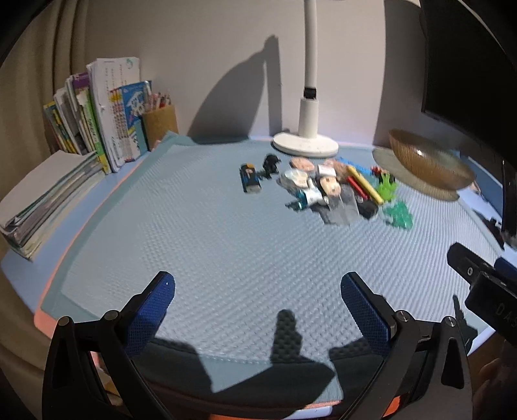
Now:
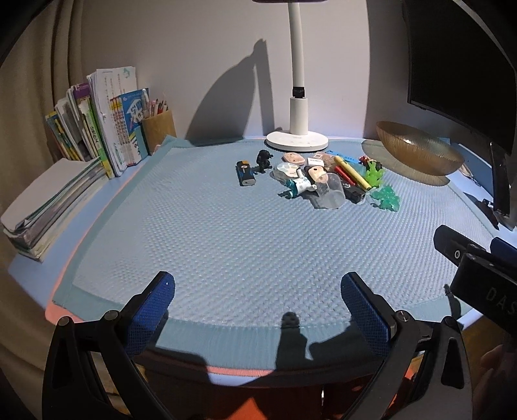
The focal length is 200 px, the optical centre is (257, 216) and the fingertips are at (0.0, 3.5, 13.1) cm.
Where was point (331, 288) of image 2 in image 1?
[340, 318]
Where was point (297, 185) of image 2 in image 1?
[307, 197]
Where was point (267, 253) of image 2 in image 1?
[271, 275]
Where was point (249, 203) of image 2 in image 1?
[253, 214]
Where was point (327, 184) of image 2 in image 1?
[340, 197]
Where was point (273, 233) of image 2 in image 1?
[279, 251]
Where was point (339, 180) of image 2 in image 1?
[352, 193]
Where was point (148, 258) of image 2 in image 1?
[142, 270]
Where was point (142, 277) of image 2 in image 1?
[131, 289]
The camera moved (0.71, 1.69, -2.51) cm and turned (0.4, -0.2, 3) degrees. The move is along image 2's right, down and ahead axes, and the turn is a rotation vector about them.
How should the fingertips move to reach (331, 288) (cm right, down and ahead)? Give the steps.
Match in image 1: (340, 318)
Lens distortion: too large to triangulate
Depth ≈ 16.6 cm
Right of the camera ≈ 6.8 cm
Down from the camera ≈ 6.6 cm
Offset = (right, down, depth) − fingertips = (6.8, 6.6, 16.6) − (0.0, 3.5, 13.1) = (6.8, 3.1, 3.5) cm
Between the fingers? no
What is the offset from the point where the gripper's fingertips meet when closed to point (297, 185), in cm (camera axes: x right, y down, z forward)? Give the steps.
Match in image 1: (307, 197)
Lens distortion: small
Without the rotation = (307, 197) rotated by (-0.4, 0.2, -3) degrees = (307, 196)
Shift in y = 196 − 185 = 11 px
Pixels from centre = 196 − 216 = -20 px
Depth = (focal length × move down − pixels from centre × move ahead) ÷ shift = (200 × 1.69 − (-20) × (-2.51)) ÷ 11 = (338 − 50.2) ÷ 11 = 287.8 ÷ 11 = 26.2 cm
Right of the camera ≈ 5.4 cm
Down from the camera ≈ -4.1 cm
Offset = (right, down, depth) − fingertips = (5.4, -4.1, 26.2) − (0.0, 3.5, 13.1) = (5.4, -7.6, 13.1) cm
Between the fingers? no
